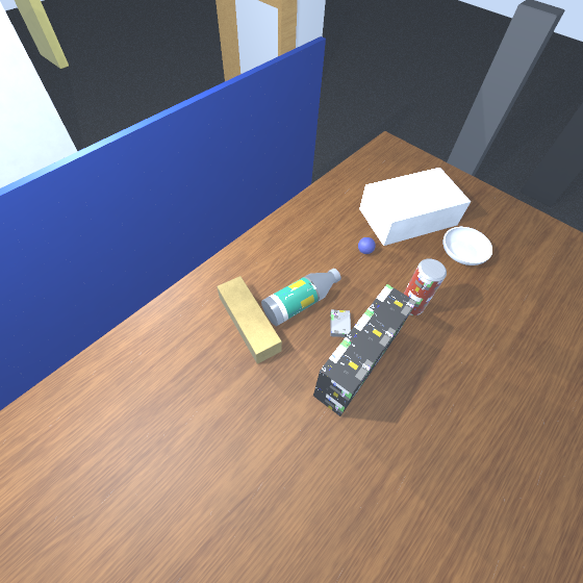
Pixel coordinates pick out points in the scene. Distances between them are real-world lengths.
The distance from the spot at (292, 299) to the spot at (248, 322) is 9.7 cm.
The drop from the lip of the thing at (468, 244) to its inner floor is 2.5 cm.
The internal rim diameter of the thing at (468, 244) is 10.5 cm.
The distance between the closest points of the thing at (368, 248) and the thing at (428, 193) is 3.0 cm.
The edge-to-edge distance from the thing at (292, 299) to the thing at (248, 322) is 1.1 cm.
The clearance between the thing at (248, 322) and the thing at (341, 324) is 10.5 cm.
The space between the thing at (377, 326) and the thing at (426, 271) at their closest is 5.3 cm.
